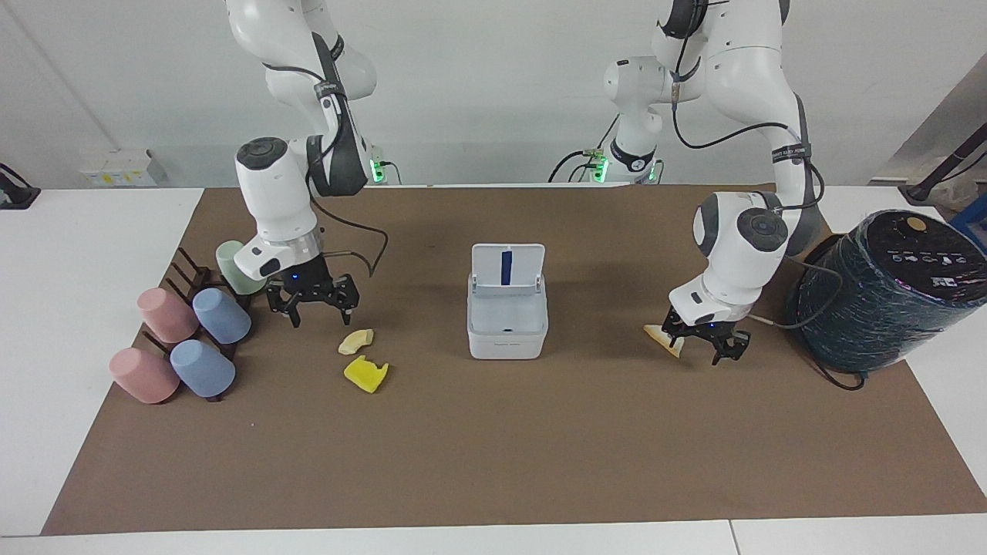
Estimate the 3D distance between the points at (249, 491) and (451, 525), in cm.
34.9
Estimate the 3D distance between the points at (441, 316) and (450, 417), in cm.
22.2
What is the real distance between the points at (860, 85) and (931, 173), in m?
0.772
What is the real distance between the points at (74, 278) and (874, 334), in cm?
162.3
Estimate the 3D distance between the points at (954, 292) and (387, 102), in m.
1.647
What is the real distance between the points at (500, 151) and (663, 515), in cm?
150.6
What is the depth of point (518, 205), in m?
1.206
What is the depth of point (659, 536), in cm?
77.5
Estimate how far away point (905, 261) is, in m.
0.798
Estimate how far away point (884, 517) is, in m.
0.804
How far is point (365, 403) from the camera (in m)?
0.896
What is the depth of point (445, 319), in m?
1.007
